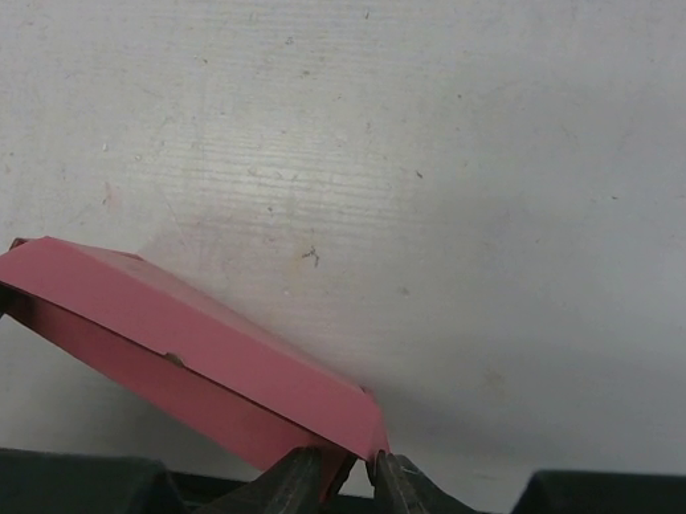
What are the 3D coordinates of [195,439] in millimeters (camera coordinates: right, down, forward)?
(-66, 82, 234)

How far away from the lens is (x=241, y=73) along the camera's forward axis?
0.779 ft

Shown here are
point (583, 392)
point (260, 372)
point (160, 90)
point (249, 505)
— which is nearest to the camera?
point (249, 505)

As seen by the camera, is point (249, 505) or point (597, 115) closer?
point (249, 505)

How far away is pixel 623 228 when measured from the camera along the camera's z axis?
219 mm

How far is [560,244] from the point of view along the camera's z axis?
0.221 metres

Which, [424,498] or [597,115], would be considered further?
[597,115]

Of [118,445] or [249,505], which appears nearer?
[249,505]

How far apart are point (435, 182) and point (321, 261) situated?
61 millimetres

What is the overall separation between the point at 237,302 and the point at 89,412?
0.086m

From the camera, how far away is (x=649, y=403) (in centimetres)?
21.5

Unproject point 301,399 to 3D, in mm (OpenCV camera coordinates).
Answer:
(-11, 39, 143)

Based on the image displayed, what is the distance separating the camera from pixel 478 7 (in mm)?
228

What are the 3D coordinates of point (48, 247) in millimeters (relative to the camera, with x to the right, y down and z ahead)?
(-91, -3, 160)

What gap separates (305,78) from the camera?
0.235 m

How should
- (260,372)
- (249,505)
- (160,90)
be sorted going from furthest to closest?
(160,90)
(260,372)
(249,505)

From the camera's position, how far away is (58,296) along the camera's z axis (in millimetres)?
145

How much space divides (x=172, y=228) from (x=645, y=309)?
20.9 centimetres

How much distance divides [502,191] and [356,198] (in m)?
0.063

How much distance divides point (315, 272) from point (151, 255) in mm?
76

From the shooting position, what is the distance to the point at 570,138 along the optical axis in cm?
22.2

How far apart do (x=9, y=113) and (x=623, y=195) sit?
0.931 ft

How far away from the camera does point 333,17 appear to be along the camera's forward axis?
235 millimetres
